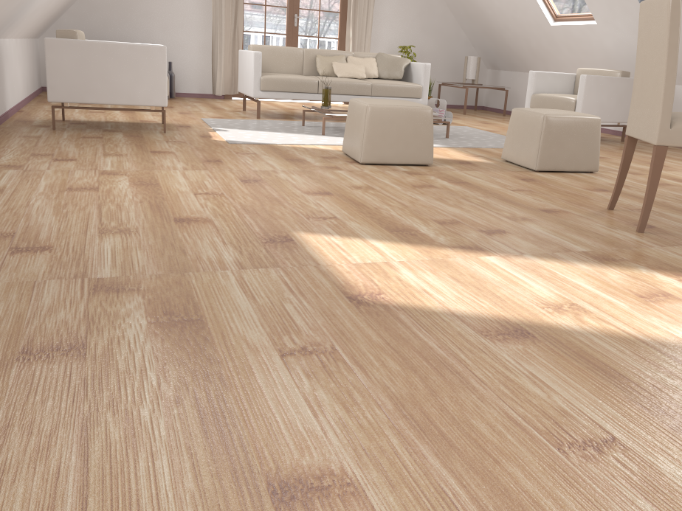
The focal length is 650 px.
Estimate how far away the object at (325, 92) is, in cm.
571.3
